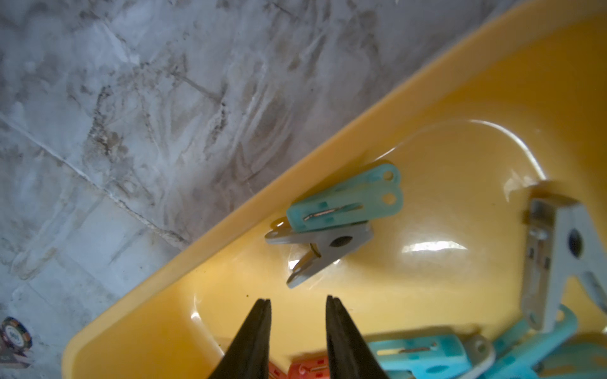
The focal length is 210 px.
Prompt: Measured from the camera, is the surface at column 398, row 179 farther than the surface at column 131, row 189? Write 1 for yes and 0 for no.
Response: 0

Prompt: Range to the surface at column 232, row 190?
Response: I'd say 12.8 cm.

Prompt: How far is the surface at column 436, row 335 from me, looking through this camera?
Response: Approximately 11.6 cm.

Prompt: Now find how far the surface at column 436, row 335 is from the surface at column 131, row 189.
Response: Looks like 20.8 cm.

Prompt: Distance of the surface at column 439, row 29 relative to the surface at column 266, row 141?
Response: roughly 8.9 cm

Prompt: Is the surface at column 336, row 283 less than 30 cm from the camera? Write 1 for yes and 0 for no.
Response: 1

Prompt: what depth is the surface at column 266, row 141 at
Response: It's about 11.6 cm away.

